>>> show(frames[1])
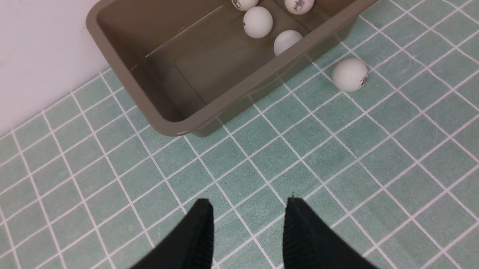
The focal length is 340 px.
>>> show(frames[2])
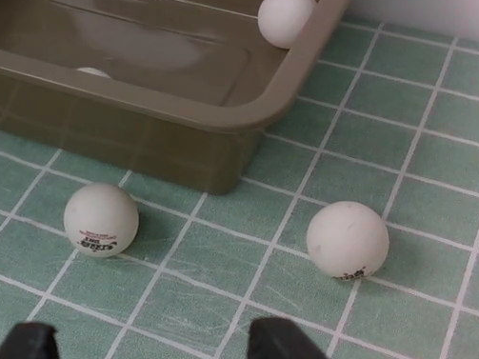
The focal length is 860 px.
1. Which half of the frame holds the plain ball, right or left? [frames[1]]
Right.
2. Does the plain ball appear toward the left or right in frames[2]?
Right.
